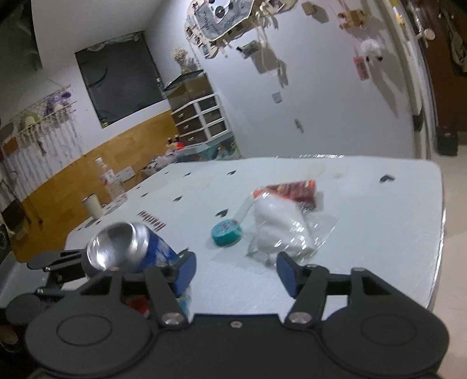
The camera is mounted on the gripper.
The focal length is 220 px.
**If the arm must stay on the far side of the white cup from the red wrapper, which side of the white cup should it be on, left or right?**
left

**If the teal round lid and the white cup were lined up directly in front of the lens without changing how far each is from it, which would be at least partly hidden, the teal round lid or the white cup?**
the white cup

**Would a robot be mistaken if it reported that the white cup appears left of the red wrapper in the camera image?**
no

**A robot ignoring depth compares the image sizes of the red wrapper and the white cup. Would it underestimate or overestimate the true size of the red wrapper relative to the white cup?**
overestimate

